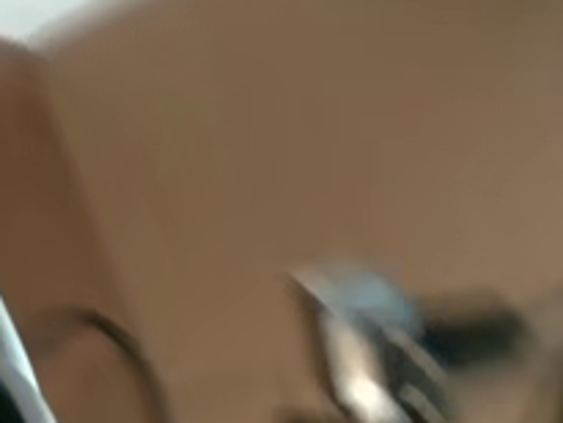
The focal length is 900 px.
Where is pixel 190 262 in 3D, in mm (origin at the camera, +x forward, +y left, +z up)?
(937, 98, -53)

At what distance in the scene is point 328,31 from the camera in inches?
35.44

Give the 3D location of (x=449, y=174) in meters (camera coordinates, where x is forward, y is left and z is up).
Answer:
(0.892, -0.146, 0.034)

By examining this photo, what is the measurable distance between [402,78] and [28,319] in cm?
41.7

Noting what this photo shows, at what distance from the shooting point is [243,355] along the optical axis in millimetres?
935

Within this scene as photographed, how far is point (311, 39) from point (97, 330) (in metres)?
0.351

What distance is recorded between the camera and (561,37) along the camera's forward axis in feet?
2.849

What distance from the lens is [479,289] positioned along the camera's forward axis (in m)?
0.894

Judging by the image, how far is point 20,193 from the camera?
0.799 metres

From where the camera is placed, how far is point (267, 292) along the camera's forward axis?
3.039ft

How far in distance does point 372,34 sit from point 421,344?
0.648 m

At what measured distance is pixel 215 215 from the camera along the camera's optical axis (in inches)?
36.56

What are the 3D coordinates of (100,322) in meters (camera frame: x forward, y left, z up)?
(0.871, 0.181, -0.110)

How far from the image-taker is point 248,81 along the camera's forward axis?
0.915m

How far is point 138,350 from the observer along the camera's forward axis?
0.942m
